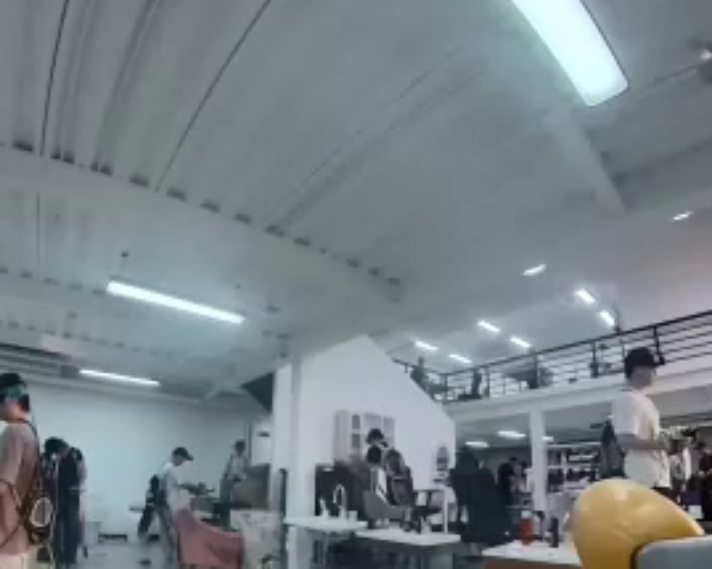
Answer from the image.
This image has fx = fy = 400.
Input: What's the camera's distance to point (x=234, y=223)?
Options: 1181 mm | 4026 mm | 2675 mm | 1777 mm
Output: 2675 mm
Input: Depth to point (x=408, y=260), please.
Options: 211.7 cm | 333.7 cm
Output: 333.7 cm
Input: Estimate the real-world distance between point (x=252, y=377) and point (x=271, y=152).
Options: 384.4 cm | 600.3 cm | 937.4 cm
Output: 384.4 cm
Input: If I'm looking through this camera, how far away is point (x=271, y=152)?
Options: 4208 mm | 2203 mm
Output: 2203 mm
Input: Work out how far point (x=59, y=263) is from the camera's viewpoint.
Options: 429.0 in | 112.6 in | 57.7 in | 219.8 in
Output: 112.6 in
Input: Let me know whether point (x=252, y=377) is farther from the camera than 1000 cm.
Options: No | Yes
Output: No
